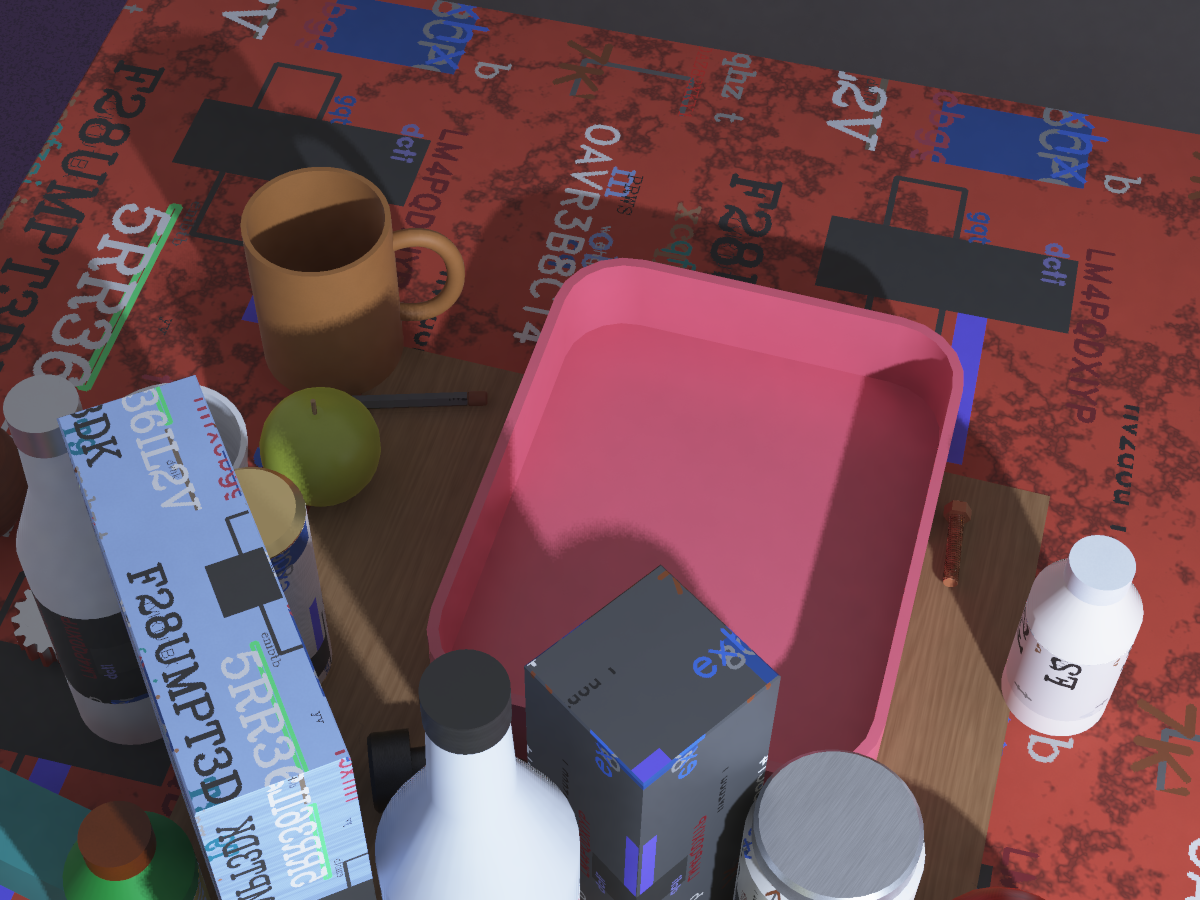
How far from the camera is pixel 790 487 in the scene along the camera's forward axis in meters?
1.076

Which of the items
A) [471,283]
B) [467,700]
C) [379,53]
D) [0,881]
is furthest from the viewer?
[379,53]

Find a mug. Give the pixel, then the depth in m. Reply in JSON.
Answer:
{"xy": [345, 303], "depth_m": 1.052}

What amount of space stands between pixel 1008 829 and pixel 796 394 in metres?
0.273

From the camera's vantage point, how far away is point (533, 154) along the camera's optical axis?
4.021 ft

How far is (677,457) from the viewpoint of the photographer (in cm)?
108.7

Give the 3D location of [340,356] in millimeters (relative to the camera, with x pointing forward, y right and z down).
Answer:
(1083, -139, -50)

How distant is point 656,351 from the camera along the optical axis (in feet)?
3.709

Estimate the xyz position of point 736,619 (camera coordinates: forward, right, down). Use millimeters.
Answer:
(1027, 69, 86)

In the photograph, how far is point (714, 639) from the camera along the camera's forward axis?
78.9cm

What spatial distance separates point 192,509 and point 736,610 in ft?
1.224

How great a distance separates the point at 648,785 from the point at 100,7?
2.164 m

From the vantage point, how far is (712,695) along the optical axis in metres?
0.774

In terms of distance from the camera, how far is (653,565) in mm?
1045

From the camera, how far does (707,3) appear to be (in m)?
1.255

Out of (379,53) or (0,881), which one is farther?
(379,53)

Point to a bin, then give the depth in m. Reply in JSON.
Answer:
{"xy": [715, 486], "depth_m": 1.076}

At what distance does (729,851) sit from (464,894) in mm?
193
